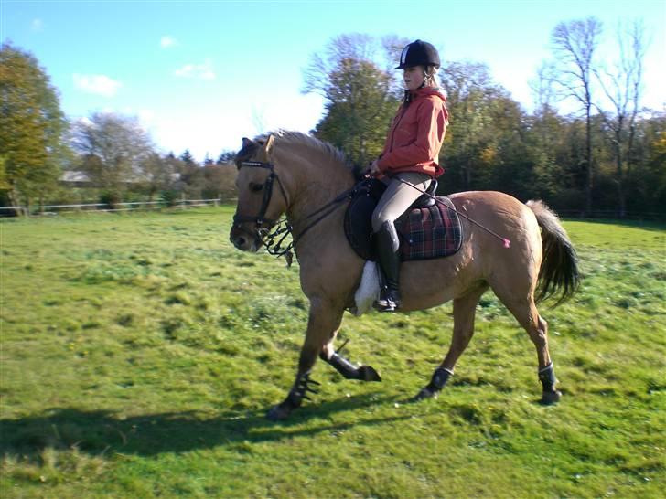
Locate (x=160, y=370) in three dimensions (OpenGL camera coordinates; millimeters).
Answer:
(-2048, -1440, -6371)

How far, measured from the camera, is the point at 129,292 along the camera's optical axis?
9891 mm

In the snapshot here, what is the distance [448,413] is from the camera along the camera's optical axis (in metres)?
5.38

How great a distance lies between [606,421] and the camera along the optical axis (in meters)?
5.26

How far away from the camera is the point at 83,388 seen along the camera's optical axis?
19.0ft

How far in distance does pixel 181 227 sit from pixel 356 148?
648 inches

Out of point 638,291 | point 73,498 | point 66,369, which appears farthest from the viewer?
point 638,291

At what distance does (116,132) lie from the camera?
1921 inches

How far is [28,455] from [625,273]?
13120 millimetres

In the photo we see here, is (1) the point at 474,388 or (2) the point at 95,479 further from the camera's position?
(1) the point at 474,388

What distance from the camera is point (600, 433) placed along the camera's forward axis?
16.5 ft

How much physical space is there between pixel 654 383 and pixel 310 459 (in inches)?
168

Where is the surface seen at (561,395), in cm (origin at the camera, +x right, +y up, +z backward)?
(249, -159, -586)

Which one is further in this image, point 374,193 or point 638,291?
point 638,291

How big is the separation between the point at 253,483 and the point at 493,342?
180 inches

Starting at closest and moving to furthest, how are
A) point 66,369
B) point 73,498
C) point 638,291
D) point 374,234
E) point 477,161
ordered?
point 73,498, point 374,234, point 66,369, point 638,291, point 477,161

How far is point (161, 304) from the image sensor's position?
9.06 meters

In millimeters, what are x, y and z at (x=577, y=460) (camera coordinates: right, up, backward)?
(2087, -1798, -4574)

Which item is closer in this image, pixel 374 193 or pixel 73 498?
pixel 73 498

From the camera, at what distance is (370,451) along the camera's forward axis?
4637 mm

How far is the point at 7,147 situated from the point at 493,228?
38.9 metres

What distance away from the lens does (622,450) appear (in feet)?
15.4

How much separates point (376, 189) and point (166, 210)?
1617 inches
